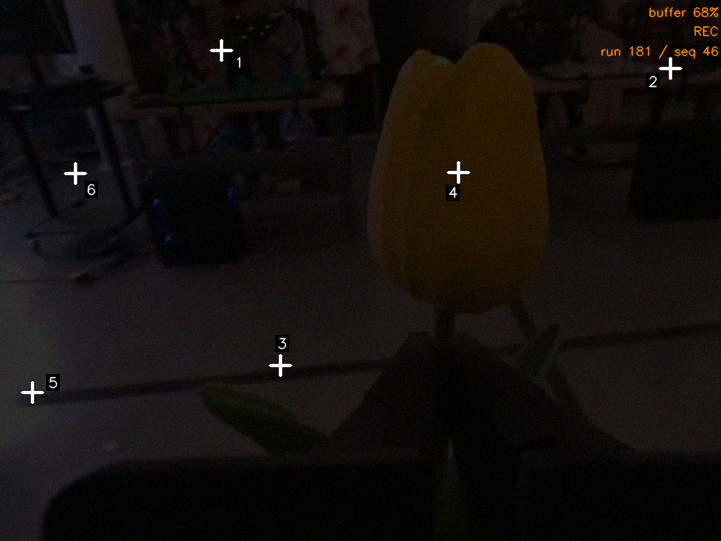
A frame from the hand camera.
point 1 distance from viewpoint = 296 centimetres
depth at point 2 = 303 centimetres
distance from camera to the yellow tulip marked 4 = 8 centimetres
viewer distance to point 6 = 463 centimetres
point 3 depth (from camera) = 210 centimetres
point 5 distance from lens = 211 centimetres
